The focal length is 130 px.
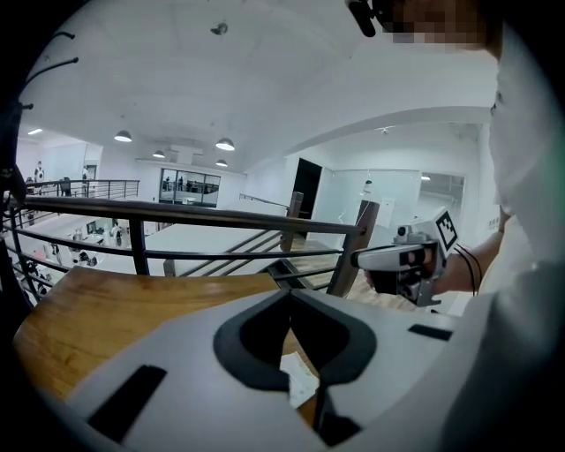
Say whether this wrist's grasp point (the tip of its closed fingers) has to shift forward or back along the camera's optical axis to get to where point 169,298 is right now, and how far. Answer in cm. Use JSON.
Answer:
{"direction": "forward", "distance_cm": 23.0}

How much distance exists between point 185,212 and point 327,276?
2.614 metres

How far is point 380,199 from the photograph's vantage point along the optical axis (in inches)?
109.59

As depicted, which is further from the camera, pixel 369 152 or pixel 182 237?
pixel 369 152

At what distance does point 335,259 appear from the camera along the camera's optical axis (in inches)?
128.33

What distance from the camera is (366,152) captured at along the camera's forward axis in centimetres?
299.1

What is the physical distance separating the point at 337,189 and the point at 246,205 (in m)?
3.025

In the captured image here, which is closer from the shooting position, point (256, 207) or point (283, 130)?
point (256, 207)

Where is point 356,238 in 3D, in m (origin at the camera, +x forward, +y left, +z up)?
(1.259, -0.721, -0.131)

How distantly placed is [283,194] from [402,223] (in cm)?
288.3

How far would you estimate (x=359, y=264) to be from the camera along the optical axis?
16.7cm

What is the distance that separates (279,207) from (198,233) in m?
1.452

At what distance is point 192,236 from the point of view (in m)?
1.737

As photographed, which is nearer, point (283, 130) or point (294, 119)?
point (294, 119)

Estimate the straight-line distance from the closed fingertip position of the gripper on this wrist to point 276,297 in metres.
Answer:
0.022

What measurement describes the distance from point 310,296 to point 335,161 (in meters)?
4.705

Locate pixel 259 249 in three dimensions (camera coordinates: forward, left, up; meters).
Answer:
(2.404, 0.465, -0.433)

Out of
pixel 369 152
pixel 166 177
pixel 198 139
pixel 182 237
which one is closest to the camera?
pixel 182 237

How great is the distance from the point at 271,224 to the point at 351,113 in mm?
1705

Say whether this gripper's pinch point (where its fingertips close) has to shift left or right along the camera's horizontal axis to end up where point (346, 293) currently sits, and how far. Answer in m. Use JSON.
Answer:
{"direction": "right", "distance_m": 0.688}

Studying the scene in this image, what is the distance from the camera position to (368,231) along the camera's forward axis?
121.5cm

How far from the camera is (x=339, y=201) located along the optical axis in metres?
3.857

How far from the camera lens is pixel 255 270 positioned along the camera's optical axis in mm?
2417

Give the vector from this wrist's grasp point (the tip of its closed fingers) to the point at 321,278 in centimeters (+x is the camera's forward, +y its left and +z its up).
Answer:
(230.5, -69.3, -96.0)

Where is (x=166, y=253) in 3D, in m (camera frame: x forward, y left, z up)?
(0.493, 0.553, -0.130)

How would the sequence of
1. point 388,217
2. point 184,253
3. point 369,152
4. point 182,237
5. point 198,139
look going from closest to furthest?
point 184,253 < point 182,237 < point 388,217 < point 369,152 < point 198,139

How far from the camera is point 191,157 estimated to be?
4794 millimetres
